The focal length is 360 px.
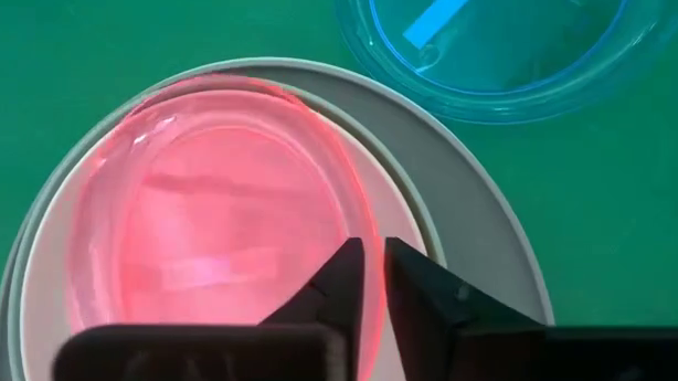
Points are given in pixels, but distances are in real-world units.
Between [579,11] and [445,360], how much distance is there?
0.181m

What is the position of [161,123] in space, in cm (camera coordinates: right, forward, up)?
(-8.2, 16.3, 3.1)

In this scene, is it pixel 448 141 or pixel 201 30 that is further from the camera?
pixel 201 30

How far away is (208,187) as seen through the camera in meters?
0.167

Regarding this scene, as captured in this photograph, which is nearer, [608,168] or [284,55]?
[608,168]

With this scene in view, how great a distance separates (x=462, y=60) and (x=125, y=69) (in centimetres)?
19.5

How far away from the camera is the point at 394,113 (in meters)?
0.160

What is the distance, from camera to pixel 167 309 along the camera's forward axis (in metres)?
0.170

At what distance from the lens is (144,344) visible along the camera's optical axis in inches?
1.38

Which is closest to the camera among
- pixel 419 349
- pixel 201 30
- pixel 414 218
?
pixel 419 349

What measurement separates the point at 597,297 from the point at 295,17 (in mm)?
202

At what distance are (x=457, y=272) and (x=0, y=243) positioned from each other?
0.887 feet

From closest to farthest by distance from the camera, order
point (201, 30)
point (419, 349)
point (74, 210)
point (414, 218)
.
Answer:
point (419, 349) < point (414, 218) < point (74, 210) < point (201, 30)

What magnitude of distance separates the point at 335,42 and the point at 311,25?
1.7 centimetres

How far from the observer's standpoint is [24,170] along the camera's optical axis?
0.222 metres

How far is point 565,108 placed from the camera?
16.3 cm

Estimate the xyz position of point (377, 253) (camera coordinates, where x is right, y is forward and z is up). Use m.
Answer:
(0.016, 0.147, -0.026)

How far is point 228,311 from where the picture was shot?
0.167 m

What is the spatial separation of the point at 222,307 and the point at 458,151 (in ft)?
0.423

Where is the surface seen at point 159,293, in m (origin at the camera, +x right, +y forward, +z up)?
(-0.087, 0.171, -0.049)

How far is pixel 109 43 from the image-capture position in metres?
0.220

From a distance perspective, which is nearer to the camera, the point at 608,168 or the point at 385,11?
the point at 608,168

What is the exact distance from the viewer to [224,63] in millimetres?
178
